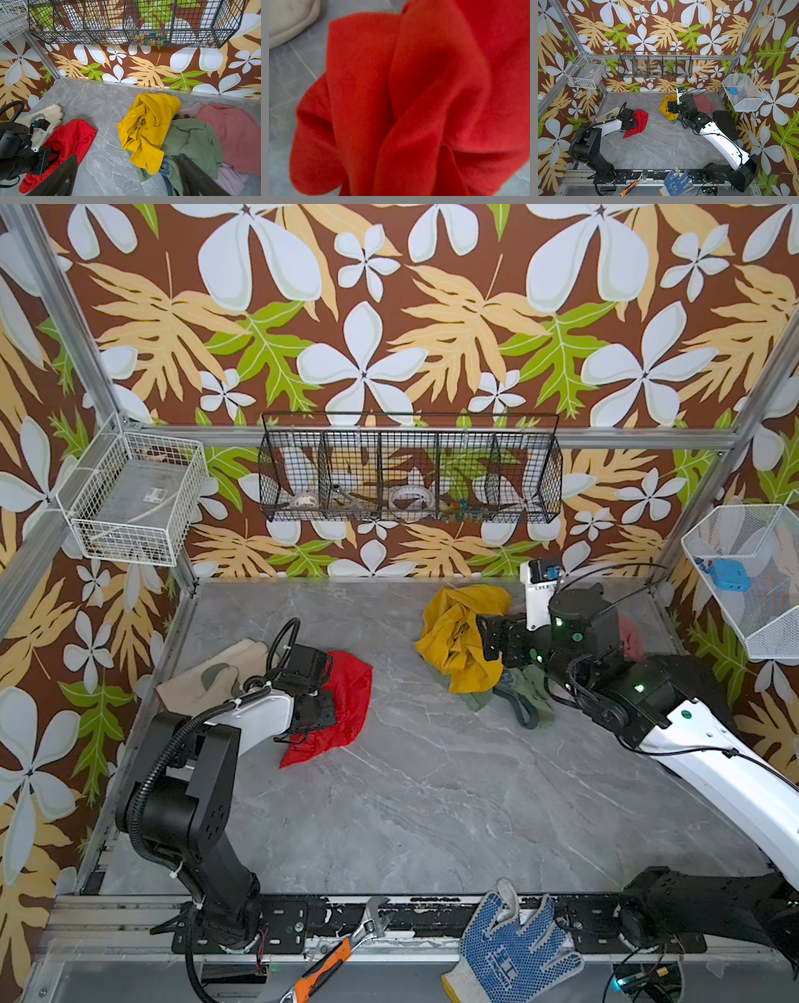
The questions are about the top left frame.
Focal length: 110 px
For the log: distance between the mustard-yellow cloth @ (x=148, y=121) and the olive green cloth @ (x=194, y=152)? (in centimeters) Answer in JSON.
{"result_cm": 13.5}

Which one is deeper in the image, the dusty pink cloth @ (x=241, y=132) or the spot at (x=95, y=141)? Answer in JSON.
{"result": "spot at (x=95, y=141)"}

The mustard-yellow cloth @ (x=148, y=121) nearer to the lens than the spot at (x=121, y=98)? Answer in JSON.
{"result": true}

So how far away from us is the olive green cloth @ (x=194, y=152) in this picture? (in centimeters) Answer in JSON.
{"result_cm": 28.7}

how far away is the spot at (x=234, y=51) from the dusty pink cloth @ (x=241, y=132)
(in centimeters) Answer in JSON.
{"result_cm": 25.3}

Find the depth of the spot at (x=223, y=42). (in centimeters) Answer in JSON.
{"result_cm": 24.6}

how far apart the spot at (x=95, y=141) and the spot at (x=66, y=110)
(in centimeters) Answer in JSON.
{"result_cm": 24.1}

